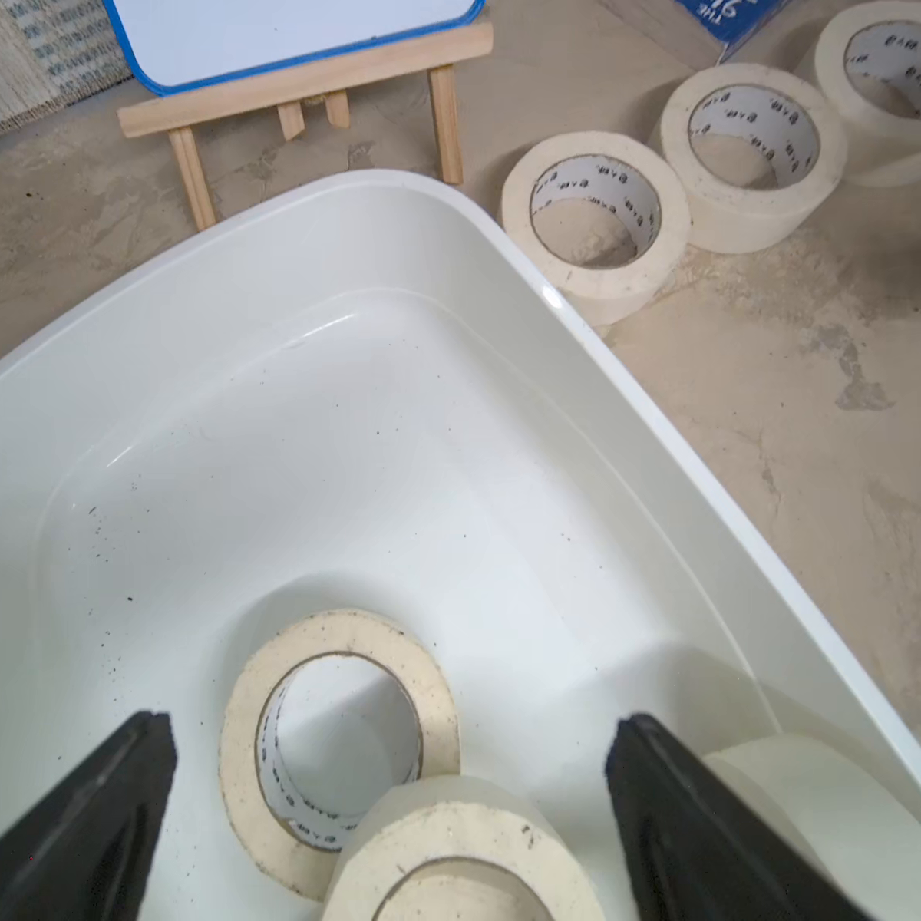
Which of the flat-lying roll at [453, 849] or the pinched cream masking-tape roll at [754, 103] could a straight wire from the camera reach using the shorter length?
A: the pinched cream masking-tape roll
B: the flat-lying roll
B: the flat-lying roll
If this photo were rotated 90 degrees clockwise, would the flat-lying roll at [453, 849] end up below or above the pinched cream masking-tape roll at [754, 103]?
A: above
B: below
A: above
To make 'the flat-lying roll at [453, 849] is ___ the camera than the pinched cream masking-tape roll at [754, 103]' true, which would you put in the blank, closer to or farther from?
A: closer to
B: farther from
A: closer to
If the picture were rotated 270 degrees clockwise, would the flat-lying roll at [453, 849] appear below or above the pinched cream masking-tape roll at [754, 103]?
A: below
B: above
A: below
